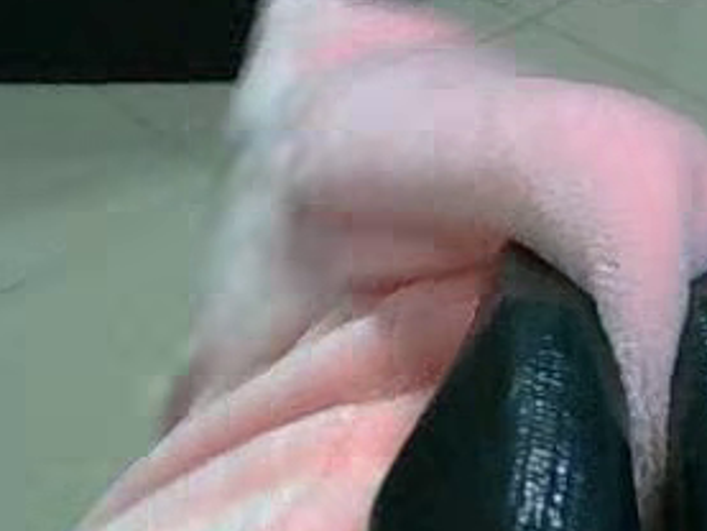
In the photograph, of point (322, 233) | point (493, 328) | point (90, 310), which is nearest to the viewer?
point (493, 328)

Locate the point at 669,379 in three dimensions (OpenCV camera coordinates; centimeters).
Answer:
(2.2, 0.8, 7.1)

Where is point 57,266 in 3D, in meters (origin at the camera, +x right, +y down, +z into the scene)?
(-0.249, -0.001, 0.947)

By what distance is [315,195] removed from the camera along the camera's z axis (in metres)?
0.124

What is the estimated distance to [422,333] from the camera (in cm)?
10.9

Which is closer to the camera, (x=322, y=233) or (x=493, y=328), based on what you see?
(x=493, y=328)

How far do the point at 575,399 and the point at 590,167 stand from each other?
0.076 ft

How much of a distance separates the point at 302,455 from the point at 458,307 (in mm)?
21

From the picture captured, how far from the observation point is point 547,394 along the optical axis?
65 millimetres

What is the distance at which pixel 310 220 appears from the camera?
0.417 feet

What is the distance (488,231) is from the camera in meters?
0.093

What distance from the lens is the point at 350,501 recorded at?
95 millimetres

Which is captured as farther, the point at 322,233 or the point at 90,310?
the point at 90,310

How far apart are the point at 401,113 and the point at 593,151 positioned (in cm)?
3.2

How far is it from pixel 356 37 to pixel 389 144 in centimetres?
7.5

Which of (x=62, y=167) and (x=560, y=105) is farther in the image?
(x=62, y=167)

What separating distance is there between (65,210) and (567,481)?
3.176 ft

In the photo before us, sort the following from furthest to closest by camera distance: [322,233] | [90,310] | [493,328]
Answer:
[90,310] → [322,233] → [493,328]

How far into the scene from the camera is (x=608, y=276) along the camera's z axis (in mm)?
74

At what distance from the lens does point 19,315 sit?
917mm

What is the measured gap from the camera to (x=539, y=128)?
8.8cm

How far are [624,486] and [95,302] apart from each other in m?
0.889

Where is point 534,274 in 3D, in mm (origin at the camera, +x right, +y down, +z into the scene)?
(14, 1, 77)
